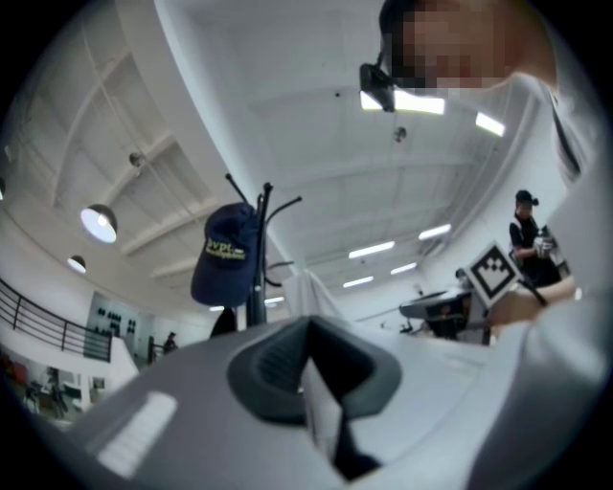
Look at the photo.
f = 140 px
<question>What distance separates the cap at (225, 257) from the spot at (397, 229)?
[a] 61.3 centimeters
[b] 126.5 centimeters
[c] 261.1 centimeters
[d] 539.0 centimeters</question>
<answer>d</answer>
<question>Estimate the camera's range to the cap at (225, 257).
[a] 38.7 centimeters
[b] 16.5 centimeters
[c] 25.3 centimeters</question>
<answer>c</answer>
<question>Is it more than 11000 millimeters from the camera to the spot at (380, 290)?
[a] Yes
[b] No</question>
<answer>b</answer>
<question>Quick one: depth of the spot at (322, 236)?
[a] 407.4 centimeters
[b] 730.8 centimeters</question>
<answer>a</answer>
